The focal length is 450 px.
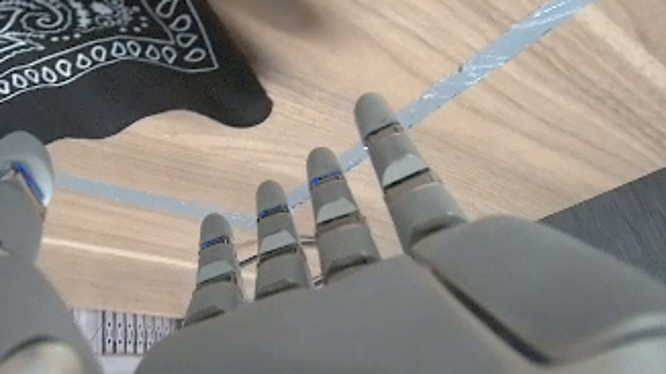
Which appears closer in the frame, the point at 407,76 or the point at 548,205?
the point at 407,76

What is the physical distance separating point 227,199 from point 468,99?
0.169 meters

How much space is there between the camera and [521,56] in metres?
0.267

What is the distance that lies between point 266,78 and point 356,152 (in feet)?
0.317

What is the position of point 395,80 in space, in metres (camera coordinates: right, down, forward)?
(0.030, -0.053, 0.262)

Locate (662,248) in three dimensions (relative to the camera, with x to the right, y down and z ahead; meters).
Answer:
(0.800, 0.142, 1.414)

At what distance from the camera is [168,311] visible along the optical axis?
534 mm

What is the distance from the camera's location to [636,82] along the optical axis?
309 mm

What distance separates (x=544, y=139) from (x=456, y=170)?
0.178 feet

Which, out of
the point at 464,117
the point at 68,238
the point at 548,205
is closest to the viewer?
the point at 464,117

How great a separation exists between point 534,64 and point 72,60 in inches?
9.34

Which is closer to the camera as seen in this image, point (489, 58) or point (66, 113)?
point (66, 113)

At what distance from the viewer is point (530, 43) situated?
0.853 ft

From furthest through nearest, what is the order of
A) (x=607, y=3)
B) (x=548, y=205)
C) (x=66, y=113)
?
1. (x=548, y=205)
2. (x=607, y=3)
3. (x=66, y=113)

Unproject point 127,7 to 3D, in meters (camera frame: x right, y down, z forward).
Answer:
(-0.077, -0.063, 0.157)

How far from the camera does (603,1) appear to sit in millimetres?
246

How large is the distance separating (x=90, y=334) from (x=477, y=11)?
0.487 m

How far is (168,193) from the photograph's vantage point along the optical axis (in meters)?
0.311

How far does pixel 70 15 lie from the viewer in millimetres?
162

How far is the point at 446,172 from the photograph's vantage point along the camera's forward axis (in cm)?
35.8

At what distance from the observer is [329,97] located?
0.854 feet

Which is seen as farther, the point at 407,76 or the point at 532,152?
the point at 532,152

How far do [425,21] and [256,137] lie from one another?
10.9 cm
